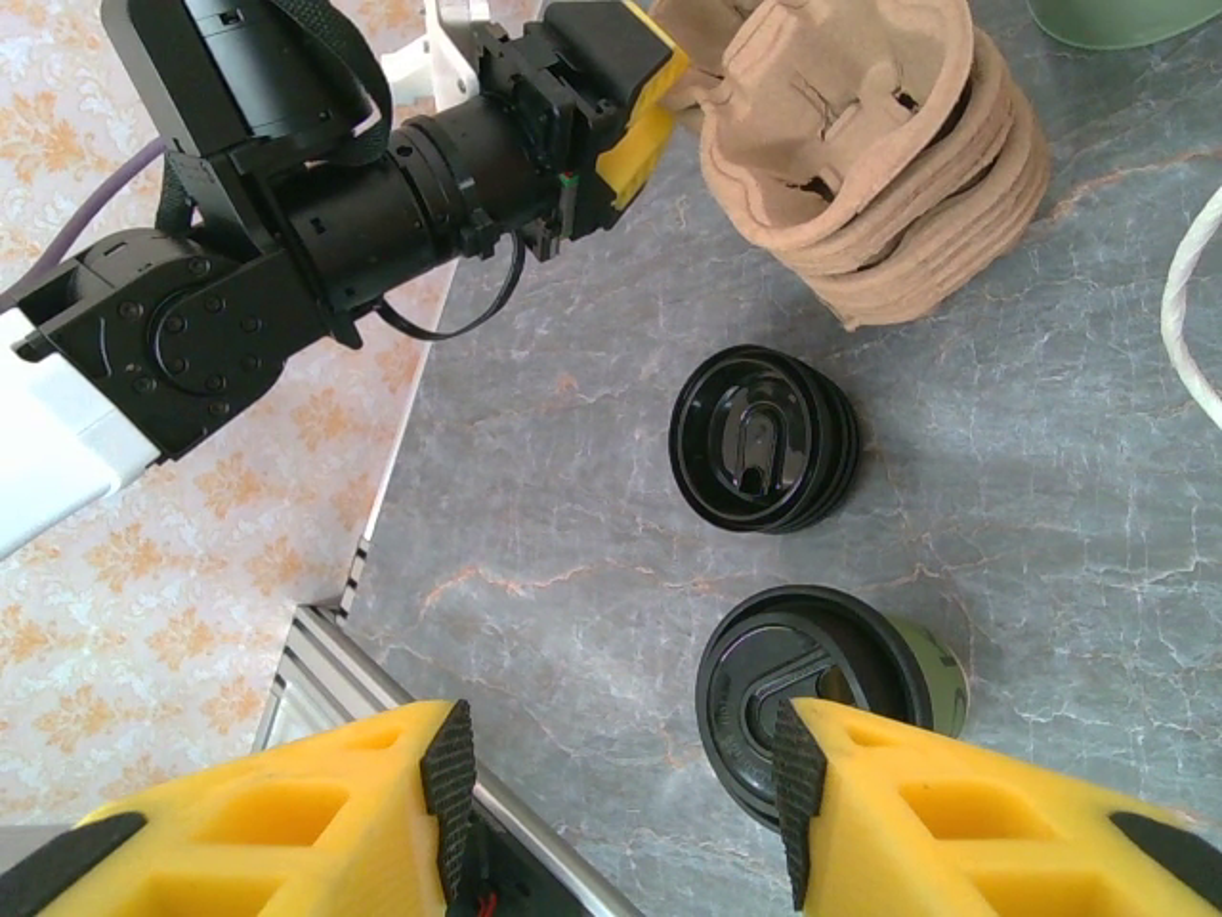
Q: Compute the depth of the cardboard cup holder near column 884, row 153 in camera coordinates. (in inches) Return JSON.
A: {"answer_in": 10.2}
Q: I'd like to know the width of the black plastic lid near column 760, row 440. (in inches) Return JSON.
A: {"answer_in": 3.7}
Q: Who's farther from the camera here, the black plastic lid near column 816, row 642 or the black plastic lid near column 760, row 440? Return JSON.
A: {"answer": "black plastic lid near column 760, row 440"}
